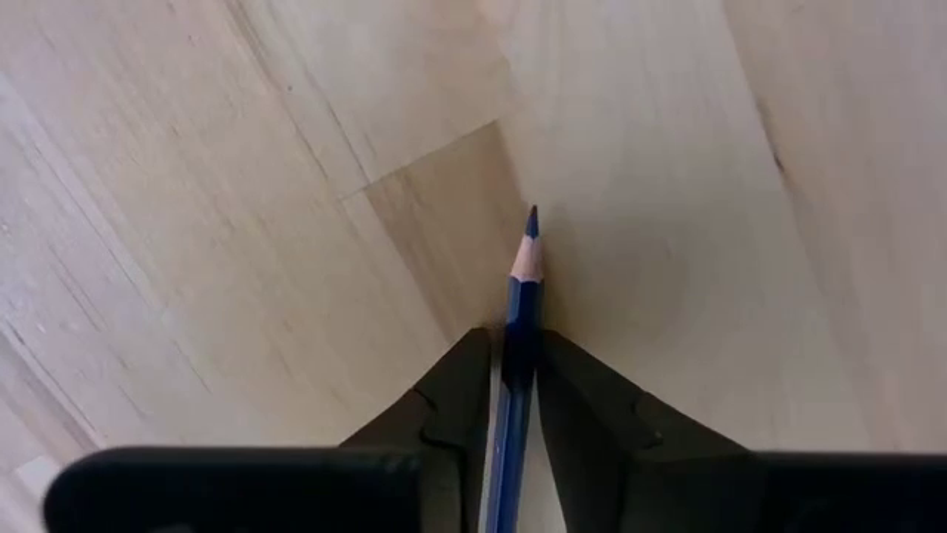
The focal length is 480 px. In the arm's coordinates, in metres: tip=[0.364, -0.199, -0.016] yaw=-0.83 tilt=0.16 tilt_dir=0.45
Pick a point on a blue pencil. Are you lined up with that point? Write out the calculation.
Blue pencil: pixel (517, 320)
Spot straight below the gripper: (520, 353)
Offset right in the picture ≈ -0.003 m
Offset up in the picture ≈ 0.011 m
Picture right, in the arm's axes = (cos(yaw), sin(yaw)) = (cos(-0.83), sin(-0.83)) = (0.675, -0.738)
Picture up, in the arm's axes = (-sin(yaw), cos(yaw)) = (0.738, 0.675)
Move = offset right * picture right + offset up * picture up = -0.003 * (0.675, -0.738) + 0.011 * (0.738, 0.675) = (0.006, 0.010) m
New position = tip + move = (0.364, -0.199) + (0.006, 0.010) = (0.370, -0.189) m
Distance to move = sqrt(0.006^2 + 0.010^2) = 0.012 m
Lined up (within 0.02 m)? 0.012 < 0.02, so yes
